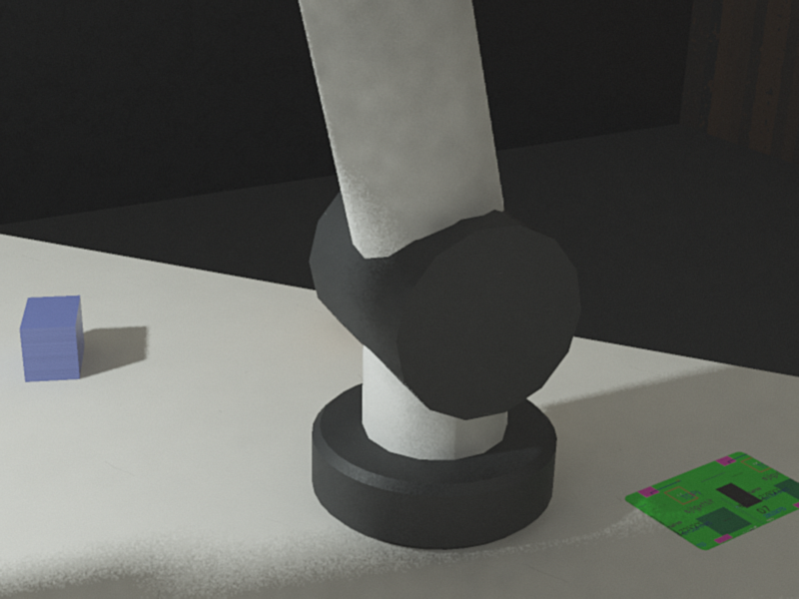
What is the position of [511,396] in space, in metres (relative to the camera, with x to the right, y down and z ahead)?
(0.050, 0.044, 0.559)

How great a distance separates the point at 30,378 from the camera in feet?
2.34

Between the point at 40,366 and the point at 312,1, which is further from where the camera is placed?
the point at 40,366

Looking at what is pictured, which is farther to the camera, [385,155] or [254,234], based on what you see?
[254,234]

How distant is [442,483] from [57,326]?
268 millimetres

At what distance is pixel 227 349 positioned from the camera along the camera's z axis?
76.1 cm

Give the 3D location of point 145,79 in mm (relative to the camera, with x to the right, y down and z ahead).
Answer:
(-662, -573, 3243)

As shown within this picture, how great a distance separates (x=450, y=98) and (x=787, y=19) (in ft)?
11.65

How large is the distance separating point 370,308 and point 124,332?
28.6 centimetres

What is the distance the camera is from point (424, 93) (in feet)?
1.64

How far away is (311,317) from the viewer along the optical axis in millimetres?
808

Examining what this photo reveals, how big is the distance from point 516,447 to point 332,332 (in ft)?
0.74

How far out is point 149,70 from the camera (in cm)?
324.0

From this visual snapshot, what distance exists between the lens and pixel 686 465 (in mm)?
646

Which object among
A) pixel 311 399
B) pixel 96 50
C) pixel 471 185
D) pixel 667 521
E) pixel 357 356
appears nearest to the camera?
pixel 471 185

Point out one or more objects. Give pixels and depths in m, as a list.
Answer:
- block [52, 338]: 0.707 m

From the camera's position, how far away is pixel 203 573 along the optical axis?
55.0 cm

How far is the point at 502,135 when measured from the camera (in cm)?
390.0
